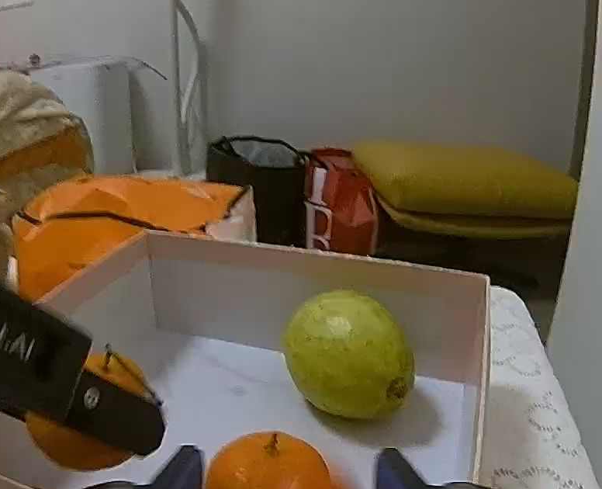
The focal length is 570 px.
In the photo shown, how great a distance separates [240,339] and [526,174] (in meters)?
1.273

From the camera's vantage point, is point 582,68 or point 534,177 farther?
point 582,68

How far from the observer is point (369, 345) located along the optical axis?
0.250 meters

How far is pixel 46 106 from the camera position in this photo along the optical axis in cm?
83.6

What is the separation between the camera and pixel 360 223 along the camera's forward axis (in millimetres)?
1529

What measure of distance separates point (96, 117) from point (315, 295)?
1546 millimetres

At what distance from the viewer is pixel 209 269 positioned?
319 mm

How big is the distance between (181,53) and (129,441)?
1781mm

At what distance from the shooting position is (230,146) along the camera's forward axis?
1.819 meters

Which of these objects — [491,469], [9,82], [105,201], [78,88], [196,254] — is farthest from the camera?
[78,88]

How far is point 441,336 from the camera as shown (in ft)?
0.945

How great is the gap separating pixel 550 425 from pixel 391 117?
64.31 inches

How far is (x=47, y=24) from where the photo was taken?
5.880ft

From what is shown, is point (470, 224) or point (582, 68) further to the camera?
point (582, 68)

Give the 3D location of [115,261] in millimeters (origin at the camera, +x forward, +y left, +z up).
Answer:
(301, 99, -8)

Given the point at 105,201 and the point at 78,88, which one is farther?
the point at 78,88

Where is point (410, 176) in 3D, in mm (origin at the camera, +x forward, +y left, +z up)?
(1378, -264, 167)

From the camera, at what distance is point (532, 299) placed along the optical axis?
5.332 feet

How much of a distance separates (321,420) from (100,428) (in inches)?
6.54

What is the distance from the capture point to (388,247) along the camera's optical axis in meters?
1.637

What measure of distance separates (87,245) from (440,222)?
1157 mm

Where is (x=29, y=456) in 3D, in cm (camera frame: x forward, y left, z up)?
(22.5, 12.1, -9.2)

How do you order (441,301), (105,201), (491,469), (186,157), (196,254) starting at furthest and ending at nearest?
(186,157), (105,201), (196,254), (441,301), (491,469)
